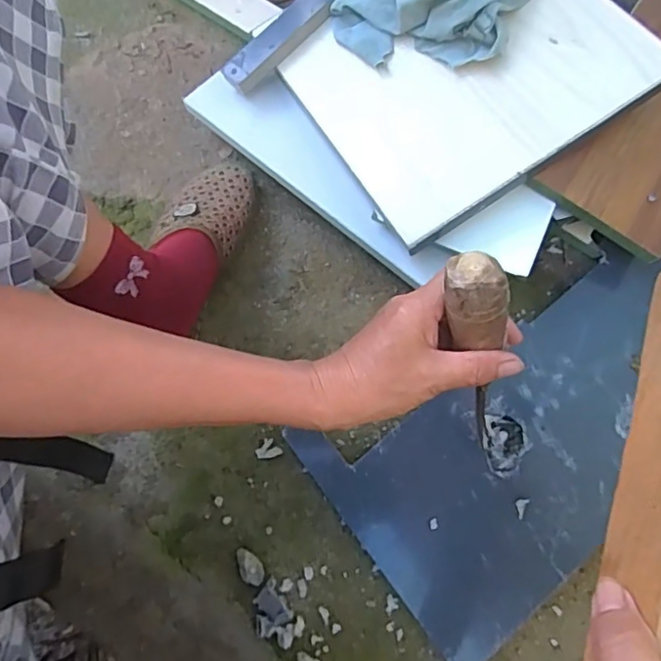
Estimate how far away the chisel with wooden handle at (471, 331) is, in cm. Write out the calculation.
Opposite edges: (492, 257), (482, 448)
Actual size ≈ 13.3 cm
Size in the image = √((492 − 482)² + (448 − 257)²) = 191 px
Focal length ≈ 580 px
Depth = focal length × actual size / size in the image = 580 × 13.3 / 191 = 40.4 cm
